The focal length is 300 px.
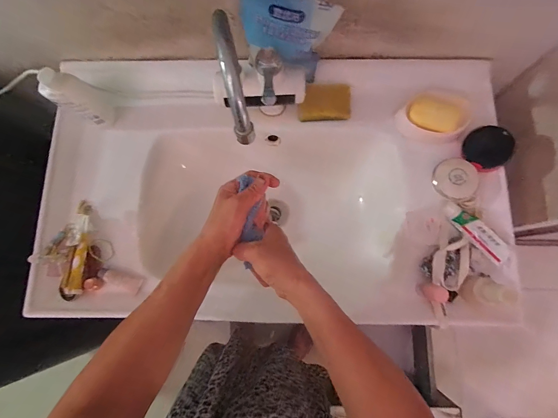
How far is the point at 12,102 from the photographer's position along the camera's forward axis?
60.6 centimetres

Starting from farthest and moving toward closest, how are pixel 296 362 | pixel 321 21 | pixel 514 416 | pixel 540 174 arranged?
1. pixel 514 416
2. pixel 296 362
3. pixel 540 174
4. pixel 321 21

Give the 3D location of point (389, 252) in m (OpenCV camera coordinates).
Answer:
(0.199, 0.078, 0.539)

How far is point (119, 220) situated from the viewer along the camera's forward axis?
0.526 meters

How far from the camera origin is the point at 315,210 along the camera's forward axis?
63.2 centimetres

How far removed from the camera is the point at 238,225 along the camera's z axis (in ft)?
1.255

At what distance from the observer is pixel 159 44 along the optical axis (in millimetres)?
538

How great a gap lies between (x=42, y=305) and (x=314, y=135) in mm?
546

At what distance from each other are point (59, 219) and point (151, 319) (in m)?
0.301

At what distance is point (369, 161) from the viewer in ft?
1.905

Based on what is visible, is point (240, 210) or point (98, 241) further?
point (98, 241)

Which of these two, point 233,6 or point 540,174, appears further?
point 540,174

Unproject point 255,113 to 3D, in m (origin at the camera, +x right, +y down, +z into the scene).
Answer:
(-0.044, -0.178, 0.560)

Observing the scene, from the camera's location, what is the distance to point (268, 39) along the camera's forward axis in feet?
1.490

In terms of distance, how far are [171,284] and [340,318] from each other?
7.99 inches

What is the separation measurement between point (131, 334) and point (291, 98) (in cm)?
40.9

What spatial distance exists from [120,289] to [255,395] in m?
0.336

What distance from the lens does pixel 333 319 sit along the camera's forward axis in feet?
1.147

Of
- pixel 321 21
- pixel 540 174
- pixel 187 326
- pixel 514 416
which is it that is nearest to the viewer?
pixel 187 326

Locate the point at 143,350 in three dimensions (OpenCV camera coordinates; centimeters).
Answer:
(-14.8, 15.4, 32.6)

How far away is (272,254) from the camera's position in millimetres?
383

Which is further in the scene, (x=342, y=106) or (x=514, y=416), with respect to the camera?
(x=514, y=416)

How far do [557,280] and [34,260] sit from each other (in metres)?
1.659
